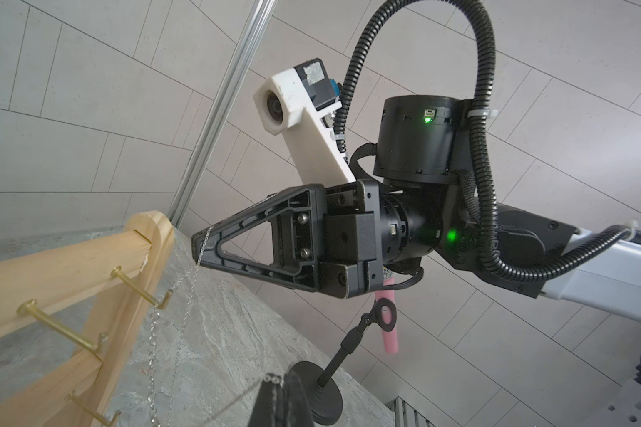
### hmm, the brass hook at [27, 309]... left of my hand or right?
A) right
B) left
B

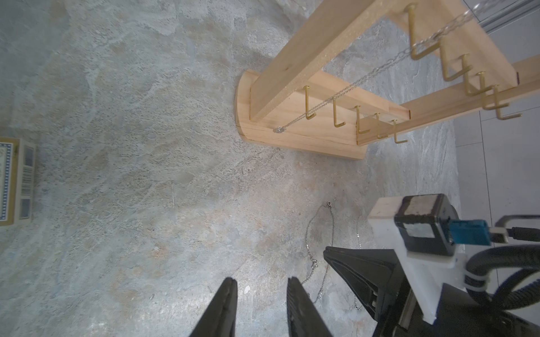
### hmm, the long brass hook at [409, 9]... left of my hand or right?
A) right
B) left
A

